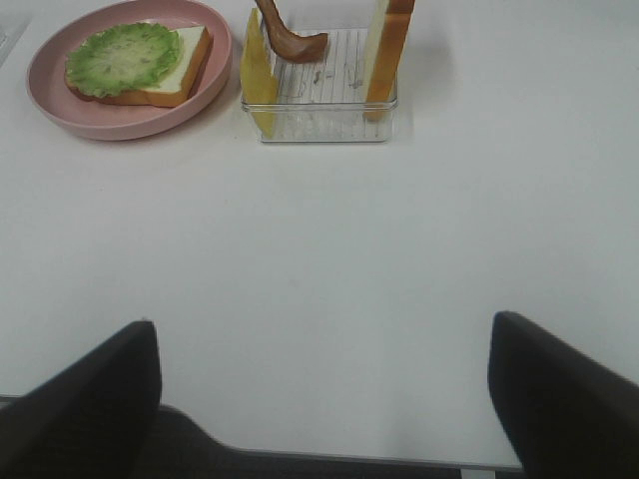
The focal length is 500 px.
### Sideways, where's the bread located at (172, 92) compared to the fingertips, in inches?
Left: 5.1 inches.

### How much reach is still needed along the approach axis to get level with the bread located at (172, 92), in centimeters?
38.1 centimeters.

